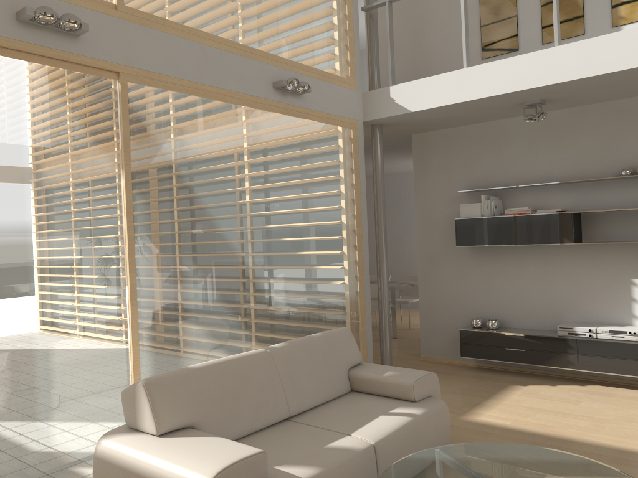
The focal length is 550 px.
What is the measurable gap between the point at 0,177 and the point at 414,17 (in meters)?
5.09

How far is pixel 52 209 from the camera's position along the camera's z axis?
324cm

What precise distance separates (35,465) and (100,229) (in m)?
1.40

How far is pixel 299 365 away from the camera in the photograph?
3553 mm

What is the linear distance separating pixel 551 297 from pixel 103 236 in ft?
14.4

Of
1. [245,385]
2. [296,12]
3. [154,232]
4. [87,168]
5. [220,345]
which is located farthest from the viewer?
[296,12]

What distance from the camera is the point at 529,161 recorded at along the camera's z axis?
5.76 m

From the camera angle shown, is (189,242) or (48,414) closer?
(48,414)

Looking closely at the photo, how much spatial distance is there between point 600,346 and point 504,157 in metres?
2.14

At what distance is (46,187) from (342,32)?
3420 mm

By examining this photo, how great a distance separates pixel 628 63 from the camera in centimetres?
419

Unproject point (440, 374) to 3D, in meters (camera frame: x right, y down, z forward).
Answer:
(1.29, 1.45, 5.88)

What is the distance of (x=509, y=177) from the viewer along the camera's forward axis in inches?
232

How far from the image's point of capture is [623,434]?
4010 mm

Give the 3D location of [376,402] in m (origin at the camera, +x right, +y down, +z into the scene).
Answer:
(0.38, 1.07, 3.61)

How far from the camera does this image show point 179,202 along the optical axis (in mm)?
3916

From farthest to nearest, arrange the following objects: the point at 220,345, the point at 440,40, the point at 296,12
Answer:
the point at 440,40 > the point at 296,12 > the point at 220,345

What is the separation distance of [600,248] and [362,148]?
253 cm

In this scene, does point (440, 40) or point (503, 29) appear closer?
point (503, 29)

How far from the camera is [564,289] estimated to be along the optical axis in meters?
5.58

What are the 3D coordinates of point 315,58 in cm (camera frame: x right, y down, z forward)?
(-3, -168, 516)

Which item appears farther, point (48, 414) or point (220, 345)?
point (220, 345)

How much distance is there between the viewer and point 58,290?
128 inches
